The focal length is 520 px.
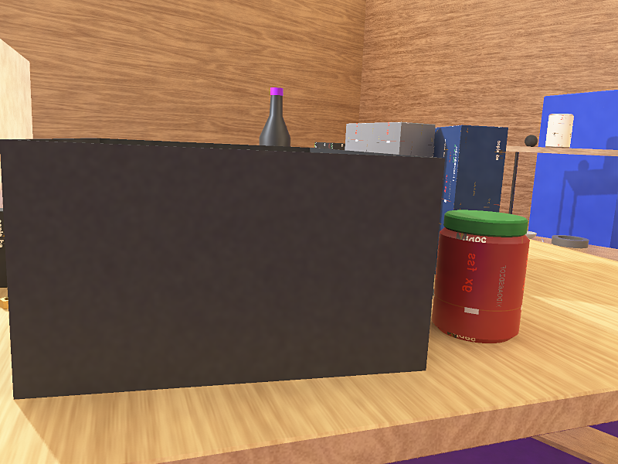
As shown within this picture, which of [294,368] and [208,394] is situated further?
[294,368]

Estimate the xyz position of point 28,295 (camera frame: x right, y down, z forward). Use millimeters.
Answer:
(-181, 41, 334)

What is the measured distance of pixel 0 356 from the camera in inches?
16.07

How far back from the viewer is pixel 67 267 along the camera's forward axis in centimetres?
33.7

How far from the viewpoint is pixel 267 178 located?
35.9 cm

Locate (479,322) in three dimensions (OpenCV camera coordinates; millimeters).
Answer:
(156, 83, 475)

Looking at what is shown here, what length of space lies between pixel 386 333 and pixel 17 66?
5.887ft

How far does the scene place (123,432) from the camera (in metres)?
0.311

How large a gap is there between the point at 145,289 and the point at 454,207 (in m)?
0.441

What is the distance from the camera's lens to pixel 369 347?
0.402 m

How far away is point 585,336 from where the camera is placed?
514mm

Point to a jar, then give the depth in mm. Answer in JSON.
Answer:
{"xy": [480, 275], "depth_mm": 468}

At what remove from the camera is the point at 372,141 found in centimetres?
78.2

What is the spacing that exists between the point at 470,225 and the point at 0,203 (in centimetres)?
141.9

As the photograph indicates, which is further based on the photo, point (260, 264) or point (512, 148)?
point (512, 148)

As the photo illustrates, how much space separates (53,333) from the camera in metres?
0.342

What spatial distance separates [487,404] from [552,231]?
1955 millimetres

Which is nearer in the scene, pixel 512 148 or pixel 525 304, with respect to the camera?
pixel 525 304
